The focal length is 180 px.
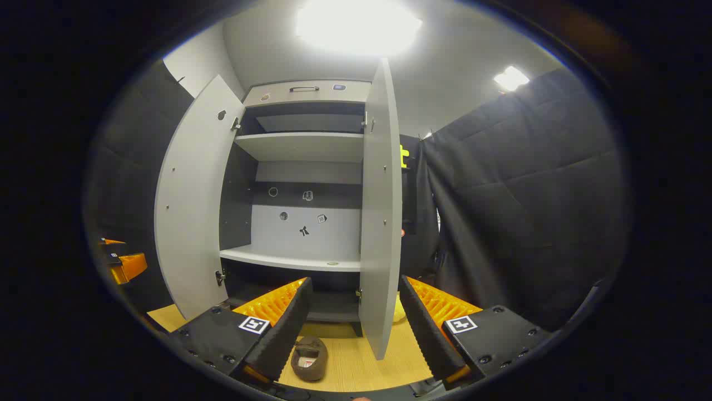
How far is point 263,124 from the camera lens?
26.48 inches

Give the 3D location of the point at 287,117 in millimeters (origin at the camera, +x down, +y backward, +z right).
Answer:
(-425, -644, -301)

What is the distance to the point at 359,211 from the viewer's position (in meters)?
0.796

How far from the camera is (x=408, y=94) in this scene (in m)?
1.340

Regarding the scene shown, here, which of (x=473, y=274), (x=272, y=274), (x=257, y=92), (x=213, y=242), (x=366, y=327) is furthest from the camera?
(x=473, y=274)

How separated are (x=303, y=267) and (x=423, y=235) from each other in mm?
965

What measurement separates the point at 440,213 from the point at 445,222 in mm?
96

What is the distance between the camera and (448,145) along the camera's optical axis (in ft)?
3.856

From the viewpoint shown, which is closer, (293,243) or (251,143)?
(251,143)

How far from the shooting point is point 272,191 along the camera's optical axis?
750 millimetres

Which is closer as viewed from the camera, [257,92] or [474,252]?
[257,92]

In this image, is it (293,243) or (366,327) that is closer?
(366,327)

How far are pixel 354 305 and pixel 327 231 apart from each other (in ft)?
1.235

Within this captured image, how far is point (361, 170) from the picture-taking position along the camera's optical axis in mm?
815

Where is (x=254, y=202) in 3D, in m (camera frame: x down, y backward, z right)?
(-0.013, -0.728, -0.474)

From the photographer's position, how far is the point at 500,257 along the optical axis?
2.301 feet

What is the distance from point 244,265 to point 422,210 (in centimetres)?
118.5

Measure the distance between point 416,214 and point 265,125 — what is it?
115.1 cm

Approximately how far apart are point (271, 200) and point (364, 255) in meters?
0.539

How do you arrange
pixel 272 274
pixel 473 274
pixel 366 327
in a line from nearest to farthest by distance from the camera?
pixel 366 327 < pixel 272 274 < pixel 473 274

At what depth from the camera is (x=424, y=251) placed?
116.9cm

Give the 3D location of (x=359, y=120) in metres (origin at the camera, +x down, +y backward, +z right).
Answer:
(-0.414, -0.691, 0.011)

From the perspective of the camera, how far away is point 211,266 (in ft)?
1.226
